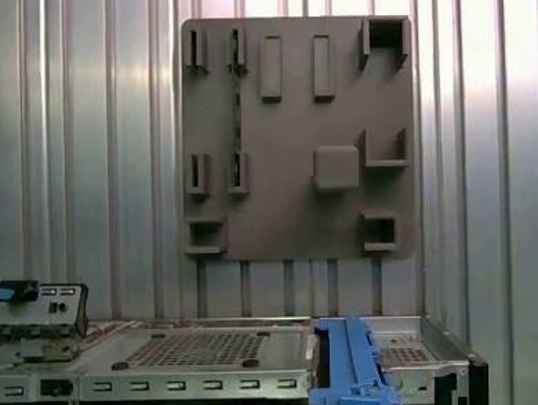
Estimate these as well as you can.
**Question:** The grey fixture plate: how wide? Report lengths in m. Number only.
**Answer:** 0.201

**Question:** How far off is the grey fixture plate from whoever took this picture? Report lengths in m. Number only.
**Answer:** 0.485

